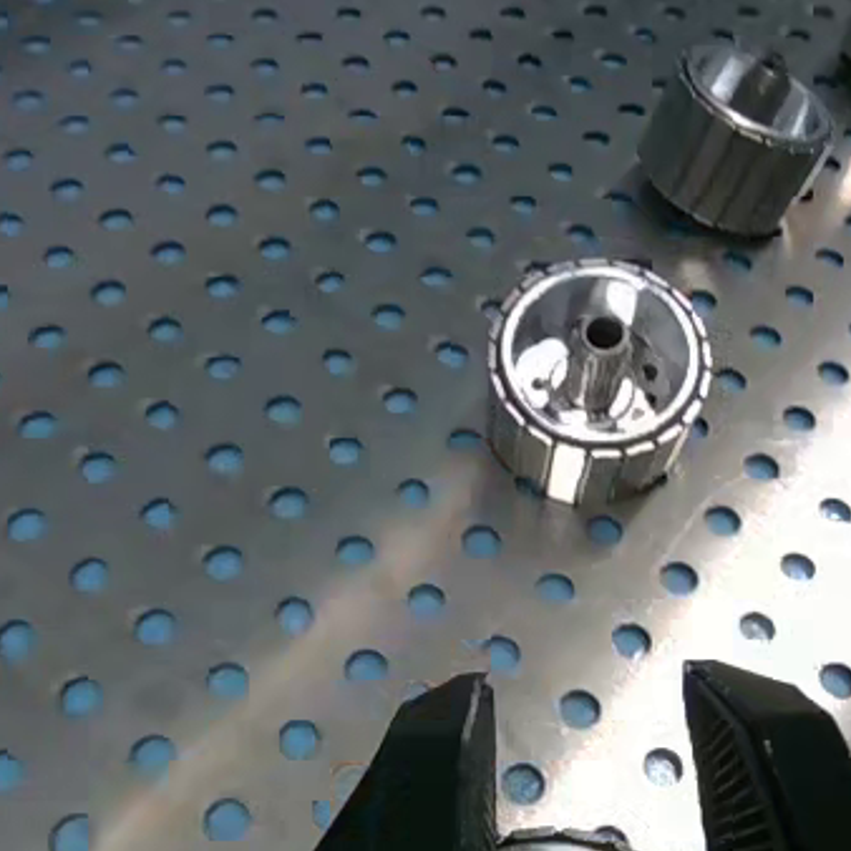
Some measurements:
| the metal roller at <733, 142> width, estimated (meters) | 0.037 |
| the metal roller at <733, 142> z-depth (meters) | 0.208 |
